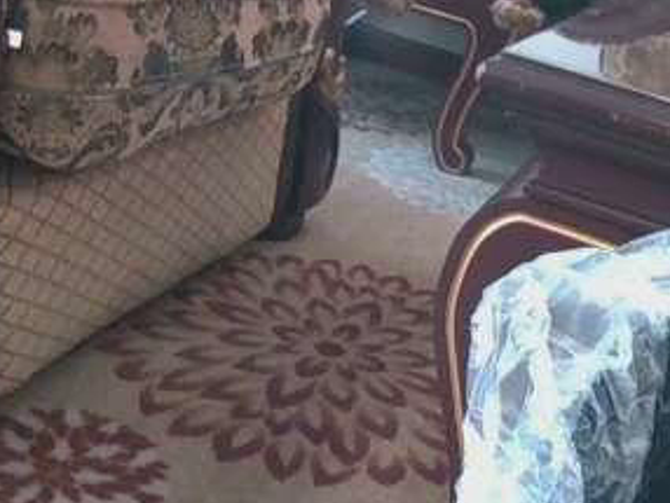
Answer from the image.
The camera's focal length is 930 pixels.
For my depth test, please say which of the spot at x=165, y=167 and the spot at x=282, y=242 is the farther object.
The spot at x=282, y=242.
For my depth test, please say which of the spot at x=329, y=143 and the spot at x=120, y=415 is the farther object.
The spot at x=329, y=143.
For my depth test, please say which of the spot at x=108, y=459 and the spot at x=401, y=375 is the farther object.
The spot at x=401, y=375.
